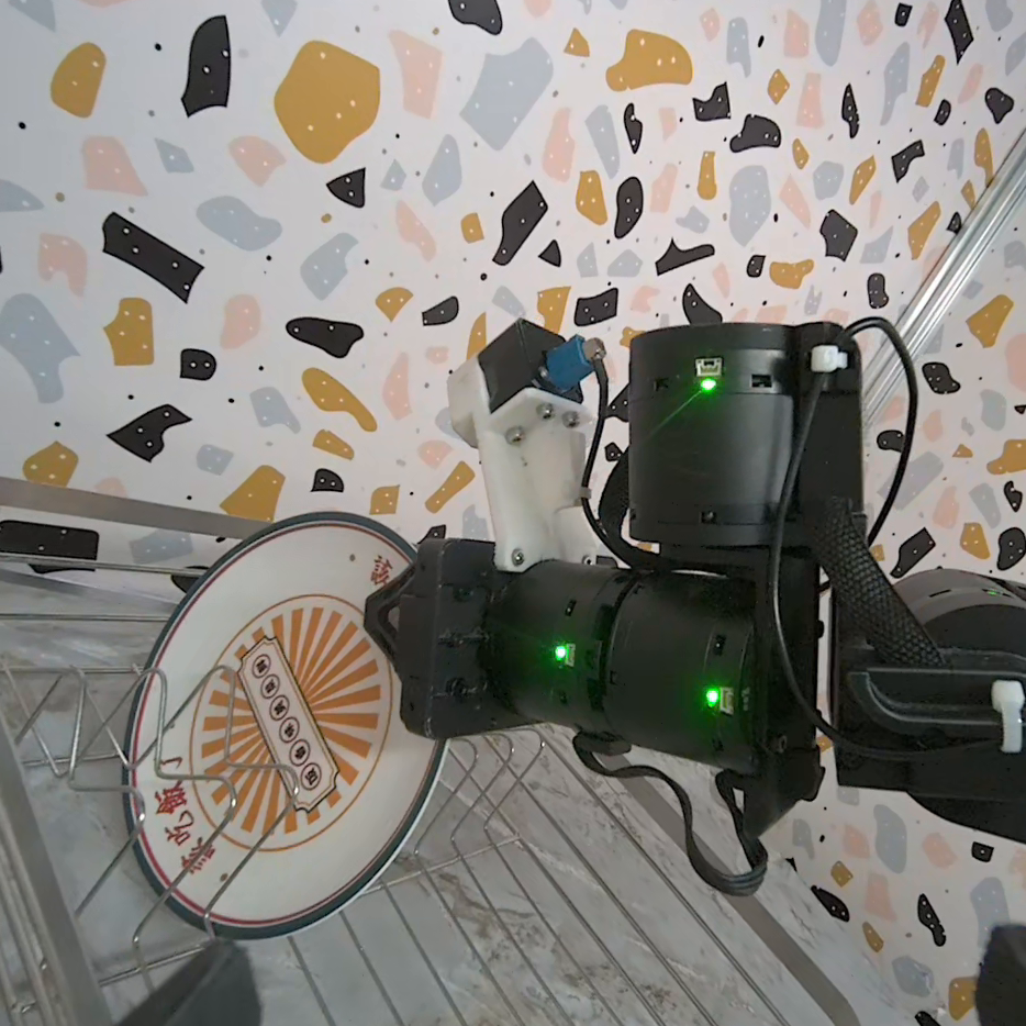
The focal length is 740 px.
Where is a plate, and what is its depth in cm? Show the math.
Pixel: (280, 776)
Opposite edges: (246, 541), (307, 925)
Size in pixels = √((307 - 246)² + (925 - 541)²) = 389 px
Real size ≈ 18.0 cm
Distance from the camera = focal length · real size / size in pixels = 740 · 18.0 / 389 = 34.2 cm
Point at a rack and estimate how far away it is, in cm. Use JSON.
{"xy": [544, 1013], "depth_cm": 41.5}
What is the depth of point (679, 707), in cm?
22.0
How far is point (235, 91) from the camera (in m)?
0.425
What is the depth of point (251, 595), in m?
0.379
